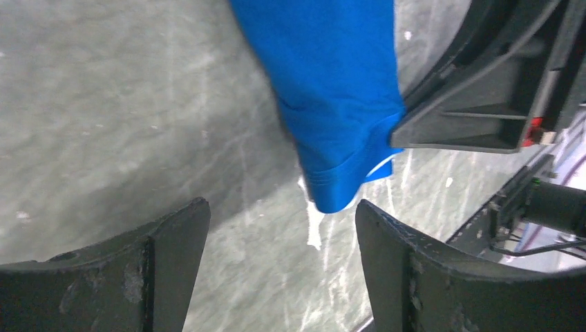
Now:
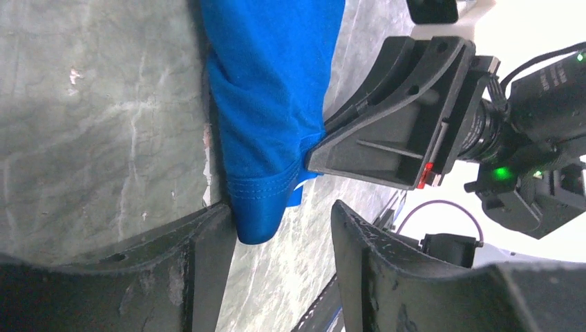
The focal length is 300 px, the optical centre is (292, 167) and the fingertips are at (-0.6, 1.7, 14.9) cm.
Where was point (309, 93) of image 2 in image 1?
[375, 83]
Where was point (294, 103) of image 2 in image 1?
[350, 105]
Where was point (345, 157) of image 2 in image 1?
[431, 130]
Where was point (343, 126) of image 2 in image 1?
[424, 100]
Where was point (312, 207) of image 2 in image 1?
[412, 172]
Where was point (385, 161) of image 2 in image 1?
[481, 126]
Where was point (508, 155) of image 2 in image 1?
out of view
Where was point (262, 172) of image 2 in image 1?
[323, 167]
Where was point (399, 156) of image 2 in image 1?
[498, 119]
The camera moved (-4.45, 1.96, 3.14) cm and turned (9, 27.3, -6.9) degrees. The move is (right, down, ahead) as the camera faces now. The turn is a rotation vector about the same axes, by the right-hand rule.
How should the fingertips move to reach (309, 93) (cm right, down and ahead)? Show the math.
Match in image 1: (375, 83)
Lens distortion: small
Without the rotation = (375, 83) rotated by (-9, -27.3, 6.9) degrees = (235, 135)
Disparity in x = 235 − 309 = -74 px
Pixels from centre = 235 − 292 = -57 px
Depth = (focal length × move right − pixels from centre × move ahead) ÷ disparity = (300 × (-4.45) − (-57) × 3.14) ÷ (-74) = (-1335 − (-178.98)) ÷ (-74) = -1156.02 ÷ (-74) = 15.6 cm
Right of the camera = (x − centre x) × depth ÷ focal length = (309 − 292) × 15.6 ÷ 300 = 0.9 cm
Down from the camera = (y − centre y) × depth ÷ focal length = (93 − 167) × 15.6 ÷ 300 = -3.8 cm
Offset = (right, down, depth) − fingertips = (0.9, -3.8, 15.6) − (-0.6, 1.7, 14.9) = (1.5, -5.5, 0.7) cm
Would the fingertips close on that exact spot? no
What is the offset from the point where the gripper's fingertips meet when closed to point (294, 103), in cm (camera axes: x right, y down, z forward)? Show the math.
Match in image 1: (350, 105)
Lens distortion: small
Without the rotation = (350, 105) rotated by (-9, -27.3, 6.9) degrees = (209, 152)
Disparity in x = 209 − 294 = -85 px
Pixels from centre = 209 − 292 = -83 px
Depth = (focal length × move right − pixels from centre × move ahead) ÷ disparity = (300 × (-4.45) − (-83) × 3.14) ÷ (-85) = (-1335 − (-260.62)) ÷ (-85) = -1074.38 ÷ (-85) = 12.6 cm
Right of the camera = (x − centre x) × depth ÷ focal length = (294 − 292) × 12.6 ÷ 300 = 0.1 cm
Down from the camera = (y − centre y) × depth ÷ focal length = (103 − 167) × 12.6 ÷ 300 = -2.7 cm
Offset = (right, down, depth) − fingertips = (0.1, -2.7, 12.6) − (-0.6, 1.7, 14.9) = (0.7, -4.4, -2.3) cm
Would the fingertips close on that exact spot? no
